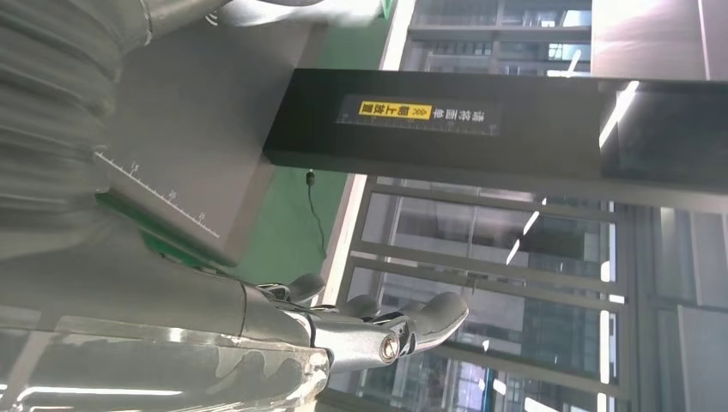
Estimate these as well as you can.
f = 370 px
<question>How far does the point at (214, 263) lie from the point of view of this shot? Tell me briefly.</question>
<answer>Around 457 mm.</answer>
